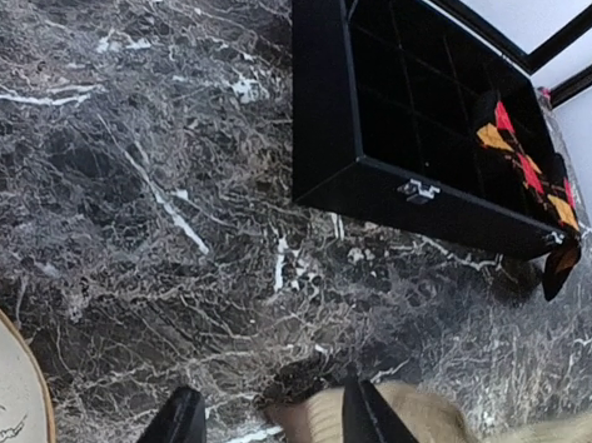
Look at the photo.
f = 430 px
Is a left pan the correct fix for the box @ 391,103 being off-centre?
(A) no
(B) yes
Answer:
A
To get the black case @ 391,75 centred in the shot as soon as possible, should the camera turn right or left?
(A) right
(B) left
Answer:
A
